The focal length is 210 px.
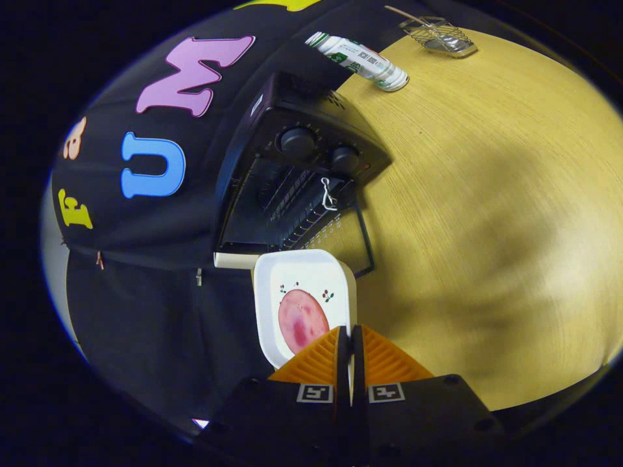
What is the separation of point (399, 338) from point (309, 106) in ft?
1.15

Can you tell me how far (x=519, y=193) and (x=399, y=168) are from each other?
0.17m

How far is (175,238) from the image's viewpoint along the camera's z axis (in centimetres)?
90.9

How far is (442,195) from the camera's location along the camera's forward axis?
0.678ft

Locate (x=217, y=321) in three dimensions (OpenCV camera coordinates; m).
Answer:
(-0.427, 0.419, 0.786)

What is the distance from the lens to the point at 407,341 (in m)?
0.22

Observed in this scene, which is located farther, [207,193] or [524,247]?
[207,193]

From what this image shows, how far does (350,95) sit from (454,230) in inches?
15.43

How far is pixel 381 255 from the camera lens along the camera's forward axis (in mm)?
279

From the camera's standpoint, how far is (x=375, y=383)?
0.218ft

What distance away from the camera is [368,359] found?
89mm

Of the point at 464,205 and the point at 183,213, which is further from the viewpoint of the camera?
the point at 183,213

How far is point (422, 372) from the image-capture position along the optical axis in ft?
0.22

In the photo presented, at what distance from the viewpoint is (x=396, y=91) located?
256mm

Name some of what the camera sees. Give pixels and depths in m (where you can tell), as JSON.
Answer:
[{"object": "small wire basket", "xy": [439, 35]}, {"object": "wooden table", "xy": [517, 214], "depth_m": 0.129}, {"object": "black toaster oven", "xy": [296, 162], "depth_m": 0.234}, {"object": "white square plate", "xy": [296, 272]}]

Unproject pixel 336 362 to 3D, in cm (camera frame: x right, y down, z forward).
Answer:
(0.9, 7.5, 9.0)

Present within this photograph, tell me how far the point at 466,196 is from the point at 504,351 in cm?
20.2

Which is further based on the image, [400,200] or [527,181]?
[400,200]
